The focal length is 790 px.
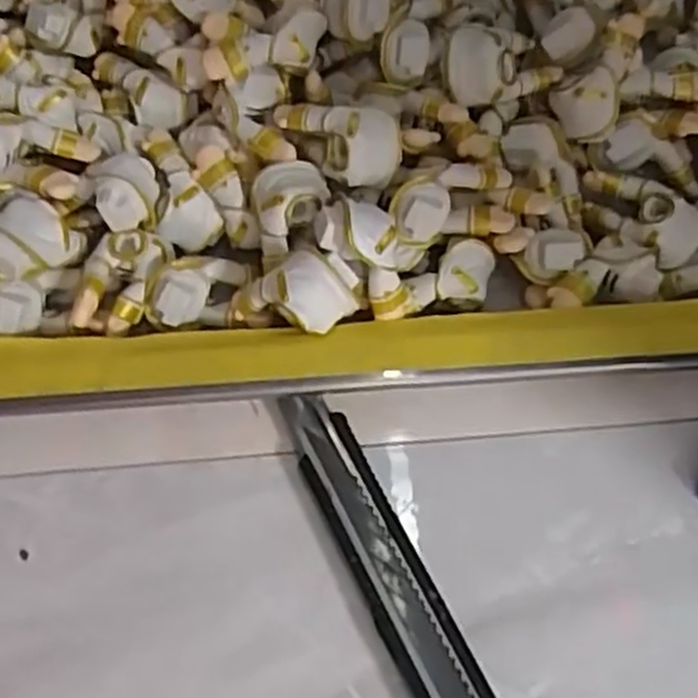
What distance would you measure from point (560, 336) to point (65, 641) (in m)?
0.129

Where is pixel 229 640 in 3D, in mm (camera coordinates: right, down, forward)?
(-26, 63, 180)

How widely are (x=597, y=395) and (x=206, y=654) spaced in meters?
0.108

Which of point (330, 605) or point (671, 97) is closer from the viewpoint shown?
point (330, 605)

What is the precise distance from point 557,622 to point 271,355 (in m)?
0.088

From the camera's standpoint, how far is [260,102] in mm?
195

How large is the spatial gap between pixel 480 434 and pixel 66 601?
103 millimetres

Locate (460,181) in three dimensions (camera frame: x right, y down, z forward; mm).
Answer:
(27, -42, 192)

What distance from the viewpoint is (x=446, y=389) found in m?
0.184

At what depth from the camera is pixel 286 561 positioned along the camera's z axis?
187 mm

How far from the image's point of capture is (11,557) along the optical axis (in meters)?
0.184

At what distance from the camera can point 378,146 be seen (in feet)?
0.607

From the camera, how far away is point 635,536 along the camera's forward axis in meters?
0.191

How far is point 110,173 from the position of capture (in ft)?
0.606

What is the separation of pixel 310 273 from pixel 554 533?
83 mm

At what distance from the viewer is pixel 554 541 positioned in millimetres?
190

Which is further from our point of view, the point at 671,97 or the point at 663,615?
the point at 671,97

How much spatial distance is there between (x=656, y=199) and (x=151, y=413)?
13.7 cm

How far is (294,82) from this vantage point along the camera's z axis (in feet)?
0.663

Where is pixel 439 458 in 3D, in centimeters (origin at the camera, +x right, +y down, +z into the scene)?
(2.2, 2.6, 19.8)
